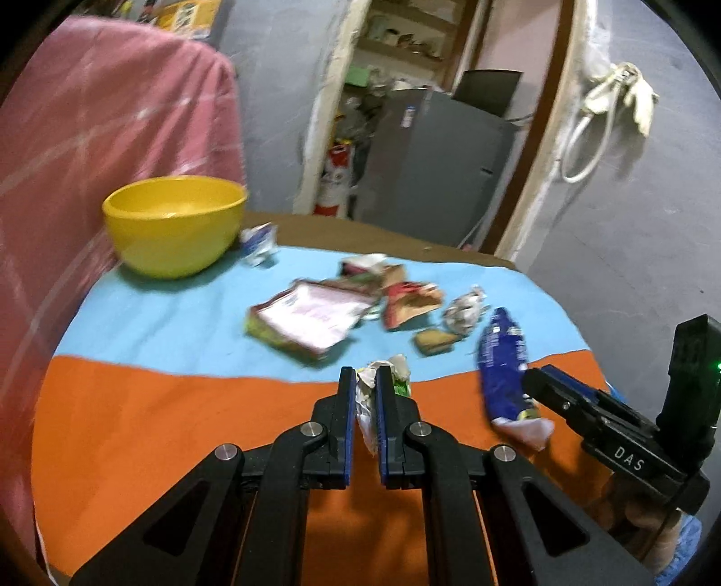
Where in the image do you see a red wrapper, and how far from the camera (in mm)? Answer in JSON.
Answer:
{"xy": [408, 302], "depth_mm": 224}

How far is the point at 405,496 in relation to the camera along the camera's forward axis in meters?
0.112

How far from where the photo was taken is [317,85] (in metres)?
0.484

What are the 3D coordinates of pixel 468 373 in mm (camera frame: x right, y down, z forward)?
(83, 54, 198)

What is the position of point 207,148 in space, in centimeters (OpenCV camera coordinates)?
(-24.5, -24.6, 33.7)

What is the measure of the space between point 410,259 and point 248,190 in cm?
51.7

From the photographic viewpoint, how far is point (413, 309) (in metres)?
0.227

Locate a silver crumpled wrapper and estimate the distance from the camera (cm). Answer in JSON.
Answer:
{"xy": [464, 309], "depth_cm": 22.6}

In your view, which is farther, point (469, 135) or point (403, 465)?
point (469, 135)

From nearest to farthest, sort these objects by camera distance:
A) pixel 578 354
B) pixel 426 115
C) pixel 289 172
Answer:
pixel 578 354, pixel 289 172, pixel 426 115

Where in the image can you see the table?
[135, 428]

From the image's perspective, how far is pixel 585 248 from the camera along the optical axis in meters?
0.654

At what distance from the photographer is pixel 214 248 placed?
196mm

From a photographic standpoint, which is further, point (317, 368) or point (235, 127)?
point (235, 127)

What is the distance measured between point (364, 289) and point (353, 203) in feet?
4.795

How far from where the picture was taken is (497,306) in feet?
0.893

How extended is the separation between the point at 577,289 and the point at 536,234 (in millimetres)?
251

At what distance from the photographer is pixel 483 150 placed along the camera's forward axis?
0.971m

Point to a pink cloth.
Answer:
[99,135]

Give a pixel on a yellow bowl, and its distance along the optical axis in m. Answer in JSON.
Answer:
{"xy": [174, 223], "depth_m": 0.150}

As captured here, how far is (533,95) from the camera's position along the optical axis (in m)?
0.757

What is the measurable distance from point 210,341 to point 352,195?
156.6 centimetres
